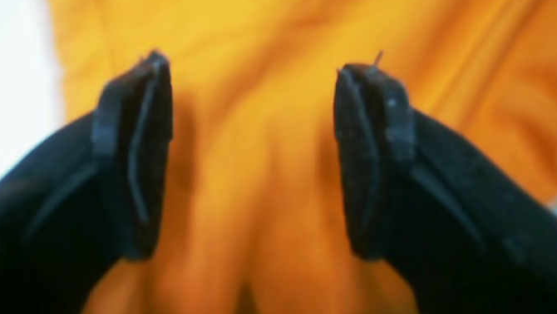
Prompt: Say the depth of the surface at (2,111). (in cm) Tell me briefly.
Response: Measured from the camera, the surface at (2,111) is 15.4cm away.

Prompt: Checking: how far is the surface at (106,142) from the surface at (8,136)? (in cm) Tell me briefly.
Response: Straight-line distance, the surface at (106,142) to the surface at (8,136): 10.2cm.

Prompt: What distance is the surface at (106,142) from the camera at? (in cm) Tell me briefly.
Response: The surface at (106,142) appears at a camera distance of 7.5cm.

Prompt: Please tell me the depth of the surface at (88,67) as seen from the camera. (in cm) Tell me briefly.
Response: The camera is separated from the surface at (88,67) by 16.2cm.

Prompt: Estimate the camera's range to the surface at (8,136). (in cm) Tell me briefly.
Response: The distance between the lens and the surface at (8,136) is 15.3cm.

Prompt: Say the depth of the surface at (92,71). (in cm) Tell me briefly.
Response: In camera coordinates, the surface at (92,71) has a depth of 16.2cm.

